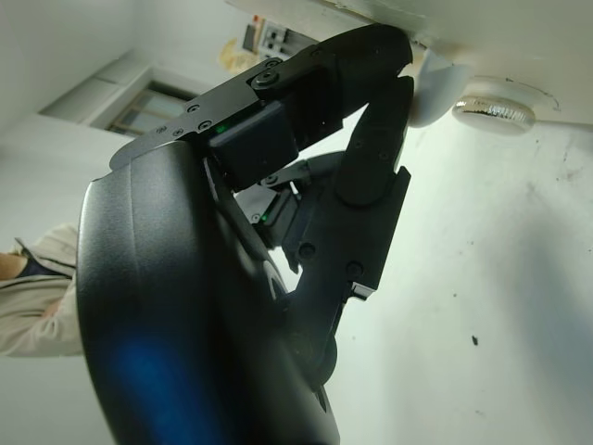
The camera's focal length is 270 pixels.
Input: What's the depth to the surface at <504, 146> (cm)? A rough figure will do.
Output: About 13cm.
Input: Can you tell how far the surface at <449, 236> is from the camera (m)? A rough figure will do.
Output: The depth is 0.15m.
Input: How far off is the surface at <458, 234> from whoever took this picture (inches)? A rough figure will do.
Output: Roughly 6in from the viewpoint.
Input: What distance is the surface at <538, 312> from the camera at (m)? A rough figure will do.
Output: The camera is 0.11m from the surface at <538, 312>.
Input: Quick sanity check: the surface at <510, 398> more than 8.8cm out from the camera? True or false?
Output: true
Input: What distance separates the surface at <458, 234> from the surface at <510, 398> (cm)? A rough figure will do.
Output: Best guess: 7cm.
